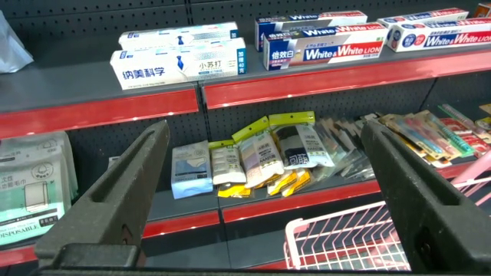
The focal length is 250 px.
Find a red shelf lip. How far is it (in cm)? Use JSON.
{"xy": [244, 92], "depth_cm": 43.9}
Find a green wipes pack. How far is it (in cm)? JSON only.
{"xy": [34, 188], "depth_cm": 69.5}
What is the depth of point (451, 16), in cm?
53.4
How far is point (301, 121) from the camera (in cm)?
85.2
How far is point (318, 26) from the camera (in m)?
0.496
